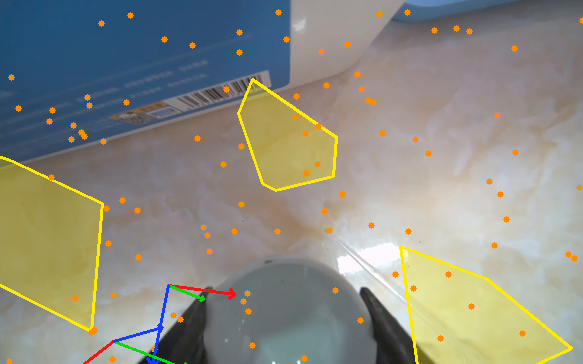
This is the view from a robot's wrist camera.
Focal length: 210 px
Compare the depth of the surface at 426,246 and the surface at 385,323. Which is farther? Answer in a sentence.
Of the surface at 426,246 and the surface at 385,323, the one farther from the camera is the surface at 426,246.

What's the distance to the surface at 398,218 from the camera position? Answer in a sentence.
The surface at 398,218 lies at roughly 132mm from the camera.

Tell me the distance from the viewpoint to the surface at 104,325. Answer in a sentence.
The camera is separated from the surface at 104,325 by 134mm.

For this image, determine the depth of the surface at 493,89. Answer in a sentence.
The surface at 493,89 appears at a camera distance of 129mm.

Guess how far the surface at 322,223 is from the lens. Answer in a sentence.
The surface at 322,223 sits 132mm from the camera.

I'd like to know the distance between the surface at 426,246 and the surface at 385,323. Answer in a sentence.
The direct distance between the surface at 426,246 and the surface at 385,323 works out to 81mm.

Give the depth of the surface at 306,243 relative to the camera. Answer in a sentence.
The z-distance from the camera to the surface at 306,243 is 133mm.

